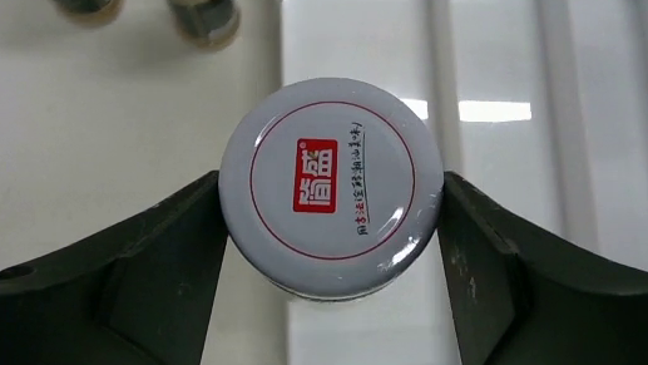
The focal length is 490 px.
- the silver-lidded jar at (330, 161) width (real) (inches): 2.4
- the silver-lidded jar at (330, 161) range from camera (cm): 13.6
